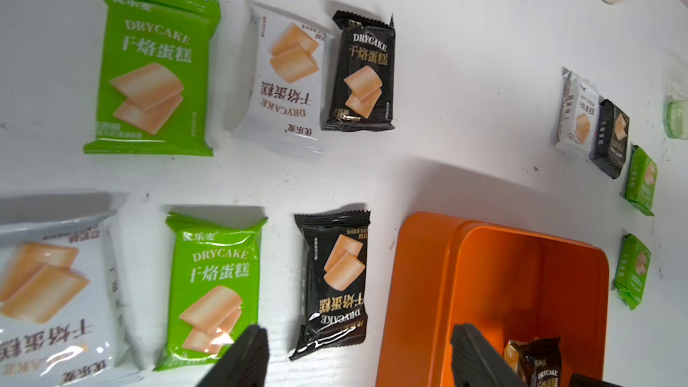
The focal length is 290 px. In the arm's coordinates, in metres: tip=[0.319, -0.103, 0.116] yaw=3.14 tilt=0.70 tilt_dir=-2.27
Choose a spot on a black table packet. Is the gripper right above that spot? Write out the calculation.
Black table packet: pixel (332, 280)
Where the gripper would land: (283, 261)
Error right in the image ~ 0.027 m
Error up in the image ~ -0.011 m
Image right, in the arm's axes = (cos(yaw), sin(yaw)) = (cos(3.14), sin(3.14)) = (-1.000, 0.002)
Image up, in the arm's axes = (-sin(yaw), cos(yaw)) = (-0.002, -1.000)
Move = error right * image right + error up * image up = 0.027 * (-1.000, 0.002) + (-0.011) * (-0.002, -1.000) = (-0.027, 0.011) m
Goal = tip + move = (0.319, -0.103) + (-0.027, 0.011) = (0.292, -0.092) m
Length of the move = sqrt((-0.027)**2 + 0.011**2) = 0.029 m
Lined up (within 0.02 m)? 0.029 >= 0.02, so no
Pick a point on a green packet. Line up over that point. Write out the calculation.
Green packet: pixel (631, 271)
Where the gripper would land: (283, 261)
Error right in the image ~ 0.431 m
Error up in the image ~ -0.059 m
Image right, in the arm's axes = (cos(yaw), sin(yaw)) = (cos(3.14), sin(3.14)) = (-1.000, 0.002)
Image up, in the arm's axes = (-sin(yaw), cos(yaw)) = (-0.002, -1.000)
Move = error right * image right + error up * image up = 0.431 * (-1.000, 0.002) + (-0.059) * (-0.002, -1.000) = (-0.431, 0.060) m
Goal = tip + move = (0.319, -0.103) + (-0.431, 0.060) = (-0.112, -0.043) m
Length of the move = sqrt((-0.431)**2 + 0.060**2) = 0.435 m
Lined up before moving (within 0.02 m)? 0.435 >= 0.02, so no
